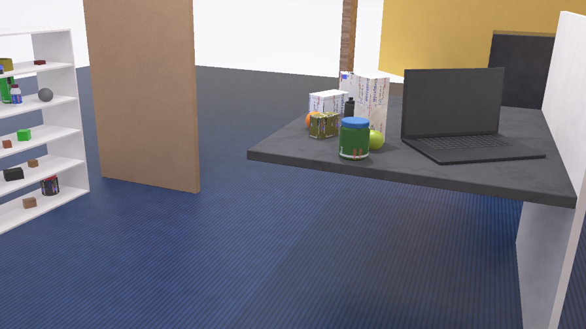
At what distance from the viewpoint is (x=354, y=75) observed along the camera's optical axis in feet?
6.733

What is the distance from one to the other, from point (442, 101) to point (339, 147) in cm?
40.6

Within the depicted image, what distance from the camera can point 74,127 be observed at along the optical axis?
257.3 centimetres

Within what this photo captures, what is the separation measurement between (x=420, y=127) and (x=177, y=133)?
4.725ft

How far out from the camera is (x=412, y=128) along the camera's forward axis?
156.2 centimetres

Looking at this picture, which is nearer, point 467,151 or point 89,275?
point 467,151

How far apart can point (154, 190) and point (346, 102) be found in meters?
1.430

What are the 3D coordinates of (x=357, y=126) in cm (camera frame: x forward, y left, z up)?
(134.4, -17.2, 10.2)

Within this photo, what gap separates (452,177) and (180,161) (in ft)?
5.599

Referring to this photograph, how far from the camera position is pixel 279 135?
1.596m

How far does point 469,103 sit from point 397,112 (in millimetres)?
377

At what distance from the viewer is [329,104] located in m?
1.834

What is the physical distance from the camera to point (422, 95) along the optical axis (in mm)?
1545

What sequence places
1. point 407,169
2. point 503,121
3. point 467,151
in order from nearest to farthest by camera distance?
point 407,169, point 467,151, point 503,121

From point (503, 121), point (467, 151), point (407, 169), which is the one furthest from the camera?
point (503, 121)

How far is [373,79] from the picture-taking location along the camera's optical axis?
1.451m

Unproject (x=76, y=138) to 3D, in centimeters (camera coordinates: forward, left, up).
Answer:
(259.0, 111.5, 13.6)

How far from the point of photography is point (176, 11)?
2.397 meters

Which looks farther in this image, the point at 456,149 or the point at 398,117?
the point at 398,117

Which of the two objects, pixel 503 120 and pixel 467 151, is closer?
pixel 467 151

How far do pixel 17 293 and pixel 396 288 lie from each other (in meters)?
1.372

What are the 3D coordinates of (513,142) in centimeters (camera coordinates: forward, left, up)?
(154.5, -67.5, 6.7)

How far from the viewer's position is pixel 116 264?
78.50 inches
